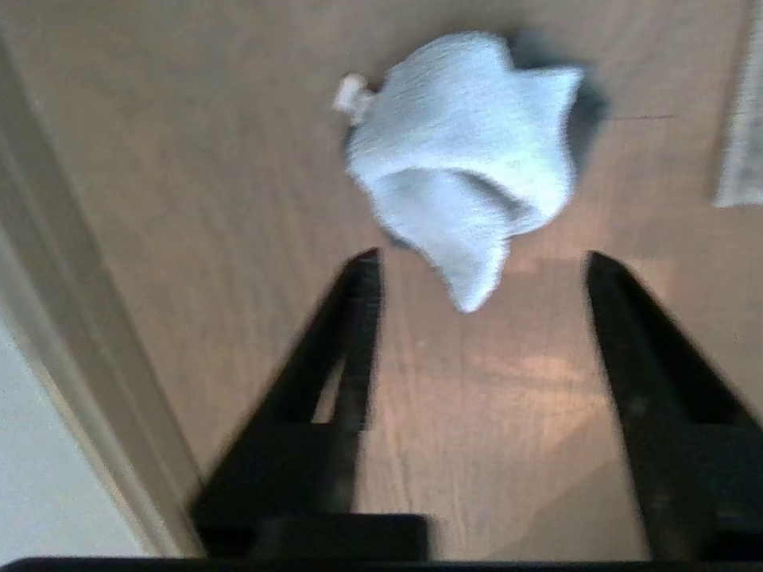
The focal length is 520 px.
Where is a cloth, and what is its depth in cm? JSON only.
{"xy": [464, 160], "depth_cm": 22.5}
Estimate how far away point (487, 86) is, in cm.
21.7
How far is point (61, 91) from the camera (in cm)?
28.6
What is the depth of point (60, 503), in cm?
33.3
